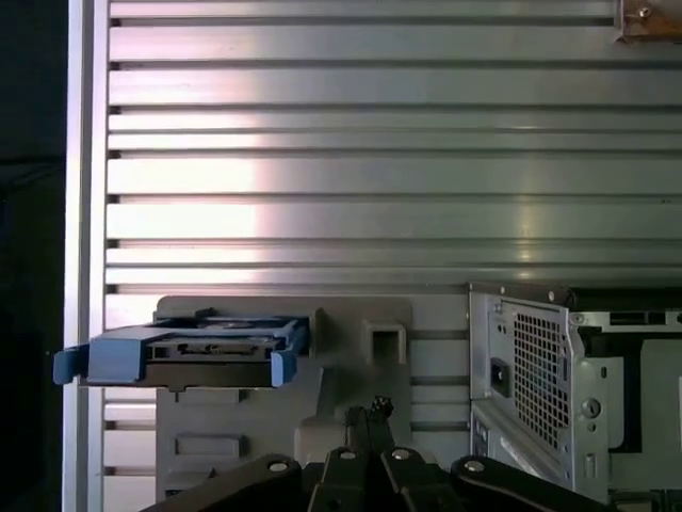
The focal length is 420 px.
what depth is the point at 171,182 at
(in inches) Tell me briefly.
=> The range from the camera to the point at 171,182 is 15 inches.
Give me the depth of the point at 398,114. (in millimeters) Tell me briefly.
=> The distance between the lens and the point at 398,114 is 369 millimeters.
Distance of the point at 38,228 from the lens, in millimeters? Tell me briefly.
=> Relative to the camera, the point at 38,228 sits at a depth of 1173 millimeters.
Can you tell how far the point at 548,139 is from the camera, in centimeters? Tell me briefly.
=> In camera coordinates, the point at 548,139 has a depth of 37 centimeters.
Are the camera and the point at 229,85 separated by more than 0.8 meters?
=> No.
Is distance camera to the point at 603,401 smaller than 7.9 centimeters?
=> No.
